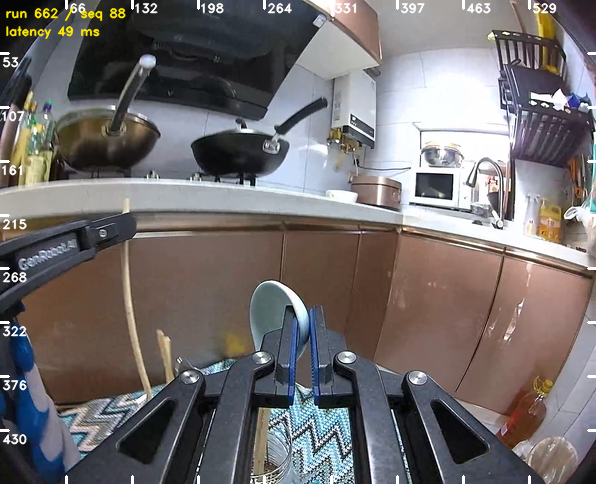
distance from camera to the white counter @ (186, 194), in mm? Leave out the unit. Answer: 313
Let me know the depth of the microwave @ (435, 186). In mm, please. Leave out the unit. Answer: 1205
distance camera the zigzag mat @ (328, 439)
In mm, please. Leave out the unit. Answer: 253
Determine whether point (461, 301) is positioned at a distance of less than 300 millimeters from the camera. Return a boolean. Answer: False
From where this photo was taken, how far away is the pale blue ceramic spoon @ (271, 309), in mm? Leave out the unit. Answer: 139
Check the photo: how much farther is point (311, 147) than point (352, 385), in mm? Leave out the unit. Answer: 1158
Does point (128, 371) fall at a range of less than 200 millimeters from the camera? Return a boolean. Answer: False
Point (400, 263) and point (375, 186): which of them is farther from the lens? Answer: point (375, 186)
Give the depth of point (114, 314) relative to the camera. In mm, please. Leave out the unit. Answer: 263
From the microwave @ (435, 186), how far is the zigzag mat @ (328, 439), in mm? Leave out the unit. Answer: 1409
